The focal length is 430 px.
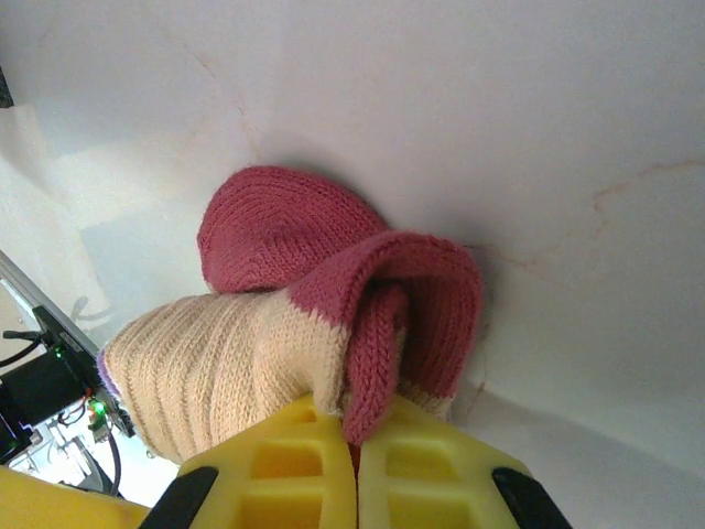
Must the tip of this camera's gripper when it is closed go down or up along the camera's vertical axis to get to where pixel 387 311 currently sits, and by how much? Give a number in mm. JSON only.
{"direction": "up", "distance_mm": 26}

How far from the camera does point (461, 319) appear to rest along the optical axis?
0.272ft

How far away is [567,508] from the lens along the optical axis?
0.10 meters

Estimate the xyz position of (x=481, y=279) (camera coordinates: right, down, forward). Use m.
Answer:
(0.026, 0.003, 0.085)

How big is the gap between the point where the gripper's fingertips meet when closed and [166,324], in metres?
0.06

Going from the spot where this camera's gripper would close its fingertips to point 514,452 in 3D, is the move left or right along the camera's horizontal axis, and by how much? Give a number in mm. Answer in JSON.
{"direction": "right", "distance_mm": 37}

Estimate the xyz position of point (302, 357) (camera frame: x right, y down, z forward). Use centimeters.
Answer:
(-0.9, 1.7, 7.8)

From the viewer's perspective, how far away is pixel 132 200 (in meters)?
0.18

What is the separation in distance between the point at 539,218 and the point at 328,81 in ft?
0.16

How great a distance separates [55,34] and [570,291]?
0.20 metres

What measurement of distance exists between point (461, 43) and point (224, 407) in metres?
0.09

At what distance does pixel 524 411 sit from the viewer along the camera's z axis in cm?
9.2

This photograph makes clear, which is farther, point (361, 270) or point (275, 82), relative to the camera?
point (275, 82)

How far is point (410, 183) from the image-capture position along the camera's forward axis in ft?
0.28

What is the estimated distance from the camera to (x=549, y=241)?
0.239 feet

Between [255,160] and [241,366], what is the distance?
5.4 cm

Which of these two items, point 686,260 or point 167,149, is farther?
point 167,149

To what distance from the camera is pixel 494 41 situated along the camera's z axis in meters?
0.07

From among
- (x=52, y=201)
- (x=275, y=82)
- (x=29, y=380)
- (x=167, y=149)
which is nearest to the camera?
(x=275, y=82)

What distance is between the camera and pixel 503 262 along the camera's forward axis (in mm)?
80

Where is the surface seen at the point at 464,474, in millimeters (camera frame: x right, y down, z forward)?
(16, 30, 62)

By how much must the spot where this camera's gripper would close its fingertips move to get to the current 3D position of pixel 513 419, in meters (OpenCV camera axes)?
(0.035, 0.001, 0.001)

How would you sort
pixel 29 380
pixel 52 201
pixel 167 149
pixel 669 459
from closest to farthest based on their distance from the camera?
1. pixel 669 459
2. pixel 167 149
3. pixel 52 201
4. pixel 29 380

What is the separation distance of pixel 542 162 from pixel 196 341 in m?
0.08

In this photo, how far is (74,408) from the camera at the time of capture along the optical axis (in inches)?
18.39

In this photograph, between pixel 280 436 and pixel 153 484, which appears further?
pixel 153 484

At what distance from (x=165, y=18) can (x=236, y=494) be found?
117 mm
